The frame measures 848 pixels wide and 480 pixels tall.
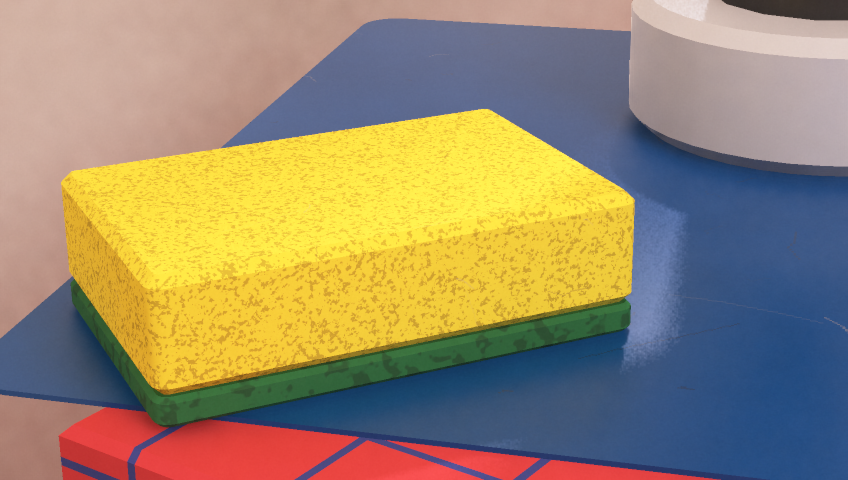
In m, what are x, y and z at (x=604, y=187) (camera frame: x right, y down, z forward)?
(0.035, -0.010, 0.335)

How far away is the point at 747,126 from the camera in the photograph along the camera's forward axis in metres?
0.42

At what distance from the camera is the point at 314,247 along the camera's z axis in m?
0.31

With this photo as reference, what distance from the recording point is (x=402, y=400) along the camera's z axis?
316 mm

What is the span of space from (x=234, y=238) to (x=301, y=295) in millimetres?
17

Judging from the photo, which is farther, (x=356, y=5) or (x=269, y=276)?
(x=356, y=5)

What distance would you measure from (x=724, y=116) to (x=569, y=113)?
0.196 ft

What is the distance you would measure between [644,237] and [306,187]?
9.0 centimetres

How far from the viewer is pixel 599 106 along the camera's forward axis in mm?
481

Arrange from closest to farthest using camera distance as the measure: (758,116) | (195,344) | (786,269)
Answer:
(195,344) < (786,269) < (758,116)

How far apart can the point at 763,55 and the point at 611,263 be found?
4.15 inches

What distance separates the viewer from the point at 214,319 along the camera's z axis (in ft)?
0.99

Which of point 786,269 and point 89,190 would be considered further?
point 786,269

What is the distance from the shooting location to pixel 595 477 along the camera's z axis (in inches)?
11.45

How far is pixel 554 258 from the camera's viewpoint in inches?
12.93

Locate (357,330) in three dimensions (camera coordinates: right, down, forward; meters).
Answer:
(-0.012, 0.017, 0.315)

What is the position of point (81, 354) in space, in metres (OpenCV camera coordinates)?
(-0.067, 0.022, 0.335)

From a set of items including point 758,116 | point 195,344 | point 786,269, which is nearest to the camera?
point 195,344

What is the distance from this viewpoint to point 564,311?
0.34m

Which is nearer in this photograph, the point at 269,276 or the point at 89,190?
the point at 269,276

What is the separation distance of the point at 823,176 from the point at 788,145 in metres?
0.01

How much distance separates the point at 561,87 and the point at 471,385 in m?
0.19

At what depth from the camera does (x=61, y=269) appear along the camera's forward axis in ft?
2.06
